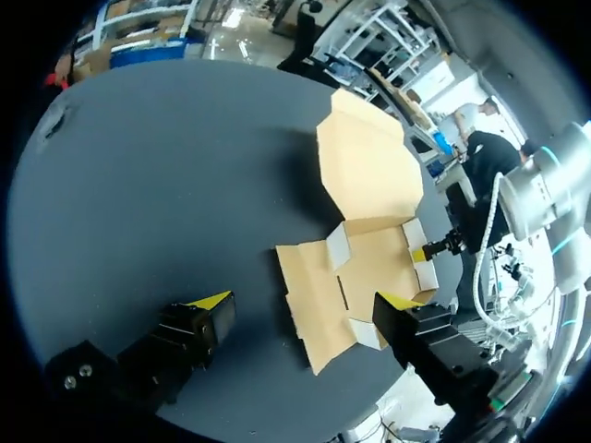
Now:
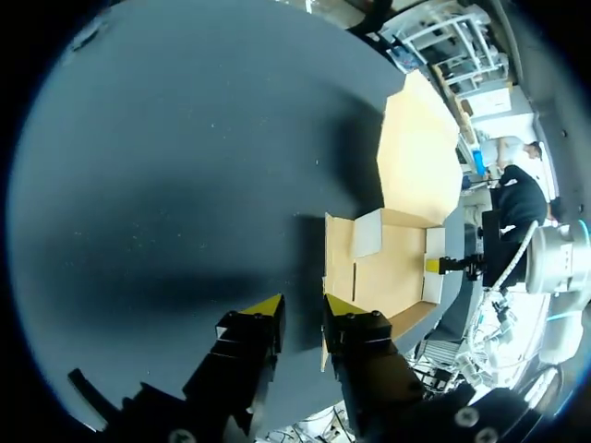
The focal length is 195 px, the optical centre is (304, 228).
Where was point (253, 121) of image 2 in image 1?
[212, 181]
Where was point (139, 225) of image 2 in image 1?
[142, 287]
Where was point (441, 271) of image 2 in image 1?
[428, 257]
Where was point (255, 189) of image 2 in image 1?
[228, 238]
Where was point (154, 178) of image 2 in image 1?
[145, 247]
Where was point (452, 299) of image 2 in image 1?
[456, 279]
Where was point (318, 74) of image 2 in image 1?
[257, 122]
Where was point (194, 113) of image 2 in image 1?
[163, 186]
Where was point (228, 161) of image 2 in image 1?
[200, 221]
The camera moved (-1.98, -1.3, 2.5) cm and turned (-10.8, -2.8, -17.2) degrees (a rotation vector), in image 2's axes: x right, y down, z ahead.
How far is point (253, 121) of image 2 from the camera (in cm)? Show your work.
Match in image 1: (212, 181)
Lens distortion: too large to triangulate
Estimated depth ~ 15.4 cm
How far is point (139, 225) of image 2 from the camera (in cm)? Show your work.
Match in image 1: (142, 287)
Lens distortion: too large to triangulate
Estimated depth ~ 10.4 cm
